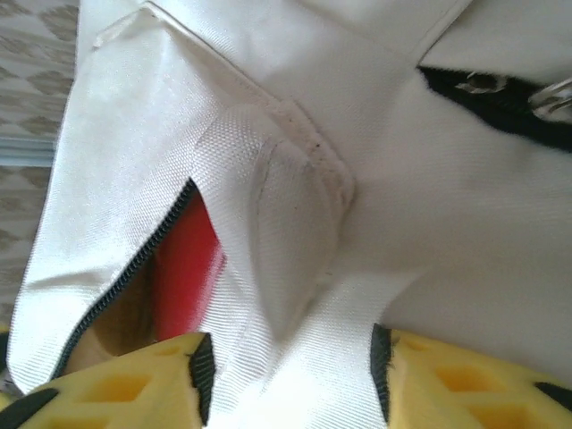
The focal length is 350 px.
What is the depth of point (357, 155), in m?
0.10
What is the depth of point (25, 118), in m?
0.64
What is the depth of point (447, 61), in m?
0.09
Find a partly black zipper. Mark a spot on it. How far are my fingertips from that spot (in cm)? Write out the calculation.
Where the fingertips would meet: pixel (293, 347), depth ≈ 9.3 cm
Partly black zipper: pixel (501, 100), depth ≈ 7.7 cm
Forward = object depth − fingertip depth = 7.7 − 9.3 = -1.6 cm
Right of the fingertips ≈ 4.7 cm
Down from the fingertips ≈ -6.1 cm
Straight-line distance = √(forward² + right² + down²) = √((-1.6)² + 4.7² + (-6.1)²) = 7.9 cm
